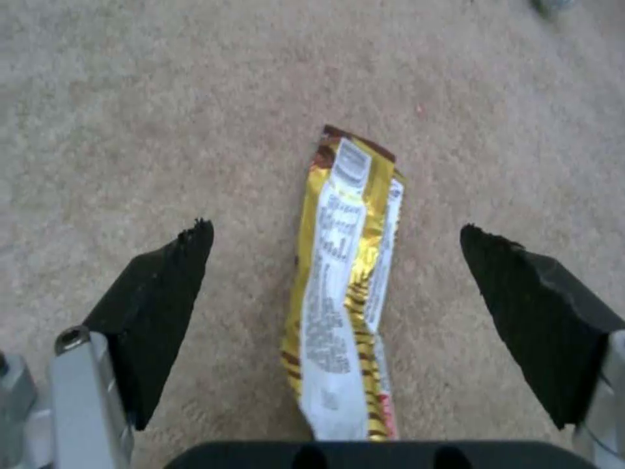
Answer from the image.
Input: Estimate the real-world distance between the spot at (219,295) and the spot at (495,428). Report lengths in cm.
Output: 19.7 cm.
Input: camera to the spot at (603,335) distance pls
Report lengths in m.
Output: 0.072 m.
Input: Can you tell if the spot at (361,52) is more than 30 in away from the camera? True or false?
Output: False.
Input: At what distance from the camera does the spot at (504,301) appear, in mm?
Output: 102 mm.
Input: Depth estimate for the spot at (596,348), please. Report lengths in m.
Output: 0.073 m.
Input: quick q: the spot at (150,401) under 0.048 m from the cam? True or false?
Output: False.
